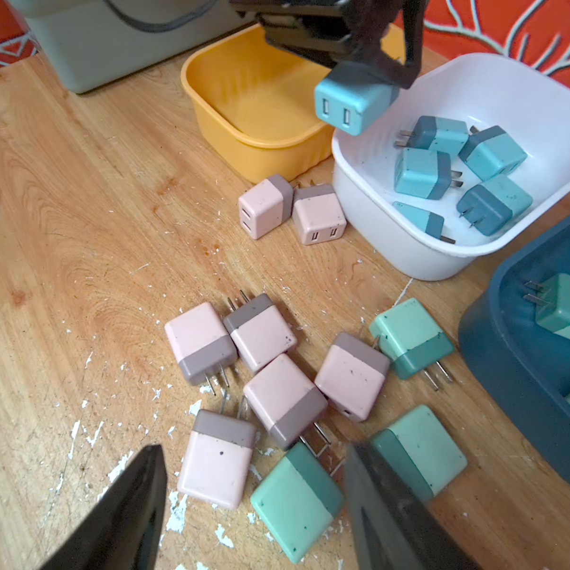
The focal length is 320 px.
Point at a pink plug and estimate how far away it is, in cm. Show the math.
Pixel: (266, 203)
Edges: (241, 224), (291, 187)
Size in the image = √((291 − 241)² + (224 − 187)²) = 62 px
Real size ≈ 5.5 cm
Distance = focal length × real size / size in the image = 320 × 5.5 / 62 = 28.4 cm
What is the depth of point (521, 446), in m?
0.227
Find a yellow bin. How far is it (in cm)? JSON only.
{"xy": [247, 84], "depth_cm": 40.0}
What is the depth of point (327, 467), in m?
0.221
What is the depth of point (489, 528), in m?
0.205
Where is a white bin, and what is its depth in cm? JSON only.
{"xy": [485, 90], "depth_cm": 37.4}
